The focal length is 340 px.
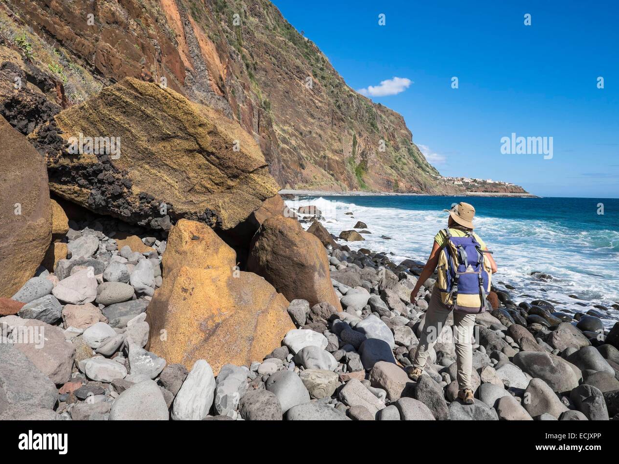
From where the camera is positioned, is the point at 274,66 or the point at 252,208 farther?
the point at 274,66

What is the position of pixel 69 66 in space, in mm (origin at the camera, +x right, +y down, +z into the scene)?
(-5776, -3993, 8075)

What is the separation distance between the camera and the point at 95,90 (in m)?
8.25

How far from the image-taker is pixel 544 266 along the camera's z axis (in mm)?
12056

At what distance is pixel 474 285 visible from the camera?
10.6 ft

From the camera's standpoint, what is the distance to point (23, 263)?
155 inches

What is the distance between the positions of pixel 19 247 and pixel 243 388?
3.08 meters

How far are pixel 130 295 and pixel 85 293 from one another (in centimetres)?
50

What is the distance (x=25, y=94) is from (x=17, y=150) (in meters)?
1.08

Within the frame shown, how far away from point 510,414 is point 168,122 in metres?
6.20

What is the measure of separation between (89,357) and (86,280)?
122 cm

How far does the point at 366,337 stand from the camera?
4.56 meters

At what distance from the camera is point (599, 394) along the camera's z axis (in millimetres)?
3679

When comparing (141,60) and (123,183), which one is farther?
(141,60)

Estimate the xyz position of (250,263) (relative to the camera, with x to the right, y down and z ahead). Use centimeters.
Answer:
(-98, 52, 557)

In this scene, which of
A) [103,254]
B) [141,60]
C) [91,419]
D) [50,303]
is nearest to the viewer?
[91,419]

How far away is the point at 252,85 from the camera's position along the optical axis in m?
44.6

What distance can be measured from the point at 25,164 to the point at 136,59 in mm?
8737

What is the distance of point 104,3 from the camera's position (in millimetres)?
10302

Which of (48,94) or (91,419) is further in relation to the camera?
(48,94)

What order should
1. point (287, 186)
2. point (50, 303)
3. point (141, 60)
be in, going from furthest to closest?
point (287, 186) > point (141, 60) > point (50, 303)

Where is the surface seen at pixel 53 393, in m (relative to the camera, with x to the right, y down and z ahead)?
(-2.16, 1.37, 2.84)

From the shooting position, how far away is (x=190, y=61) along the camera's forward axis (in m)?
19.7
